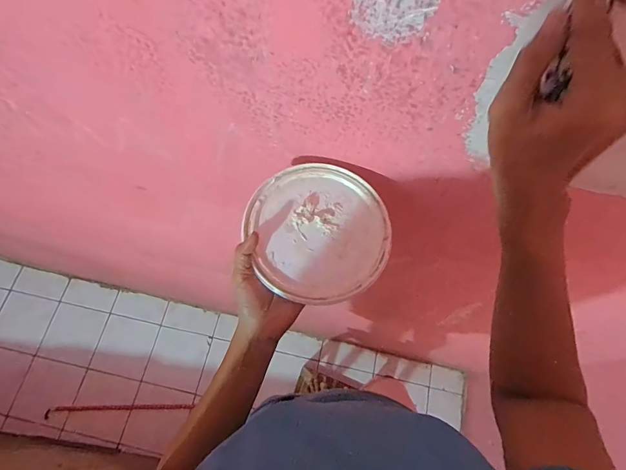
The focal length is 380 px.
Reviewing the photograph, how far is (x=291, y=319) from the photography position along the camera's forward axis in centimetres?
44.5

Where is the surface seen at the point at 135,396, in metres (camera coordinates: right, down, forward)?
(-0.991, 0.902, 2.118)

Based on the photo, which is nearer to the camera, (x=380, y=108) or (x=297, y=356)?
(x=380, y=108)

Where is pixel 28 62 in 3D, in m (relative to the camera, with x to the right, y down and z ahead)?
(-0.379, -0.229, 0.506)

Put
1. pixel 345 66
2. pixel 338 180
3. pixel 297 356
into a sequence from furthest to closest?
pixel 297 356
pixel 338 180
pixel 345 66

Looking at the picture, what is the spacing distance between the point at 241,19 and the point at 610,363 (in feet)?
4.439

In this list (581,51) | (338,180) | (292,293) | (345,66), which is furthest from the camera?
(338,180)

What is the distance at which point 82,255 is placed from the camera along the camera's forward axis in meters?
1.821

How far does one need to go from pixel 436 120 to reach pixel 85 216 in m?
1.592

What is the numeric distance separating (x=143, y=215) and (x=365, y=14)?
150.1 centimetres

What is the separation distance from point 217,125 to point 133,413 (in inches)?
83.41

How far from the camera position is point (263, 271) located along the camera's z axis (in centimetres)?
44.2

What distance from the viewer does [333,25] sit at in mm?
320

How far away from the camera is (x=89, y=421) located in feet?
6.742

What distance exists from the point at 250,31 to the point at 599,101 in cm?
27.8

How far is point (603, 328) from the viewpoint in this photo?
1.141m

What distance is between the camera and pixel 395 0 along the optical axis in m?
0.288

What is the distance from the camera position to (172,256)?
1875 millimetres

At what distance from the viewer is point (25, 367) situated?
2098 mm

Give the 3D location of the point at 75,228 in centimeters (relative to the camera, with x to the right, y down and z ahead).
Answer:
(-102.7, -2.6, 163.9)

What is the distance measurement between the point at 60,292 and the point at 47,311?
12.7 centimetres

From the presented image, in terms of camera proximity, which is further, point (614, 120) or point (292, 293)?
point (292, 293)

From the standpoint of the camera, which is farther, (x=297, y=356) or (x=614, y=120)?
(x=297, y=356)
